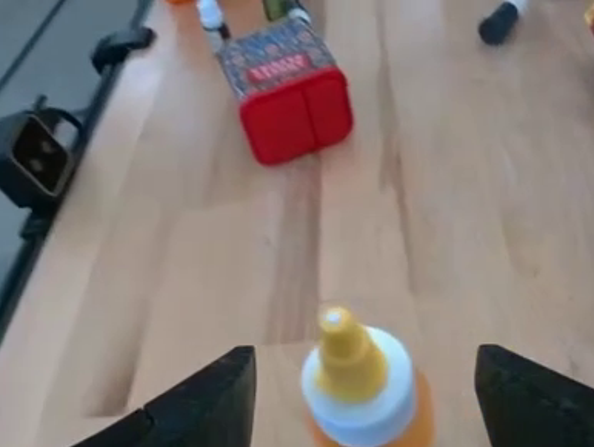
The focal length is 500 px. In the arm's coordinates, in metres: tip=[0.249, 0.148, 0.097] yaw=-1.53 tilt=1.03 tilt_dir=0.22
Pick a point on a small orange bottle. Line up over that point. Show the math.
Small orange bottle: pixel (363, 404)
Going straight down, the gripper lands at: (364, 364)
Gap right in the image: about -0.002 m
Gap up in the image: about -0.006 m
Image right, in the arm's axes = (cos(yaw), sin(yaw)) = (cos(-1.53), sin(-1.53)) = (0.041, -0.999)
Image up, in the arm's axes = (-sin(yaw), cos(yaw)) = (0.999, 0.041)
Move = gap right * image right + gap up * image up = -0.002 * (0.041, -0.999) + (-0.006) * (0.999, 0.041) = (-0.006, 0.002) m
Target = tip + move = (0.249, 0.148) + (-0.006, 0.002) = (0.243, 0.150) m
Length of the move = sqrt((-0.006)^2 + 0.002^2) = 0.006 m
Lined up before the move (within 0.02 m)? 0.006 < 0.02, so yes
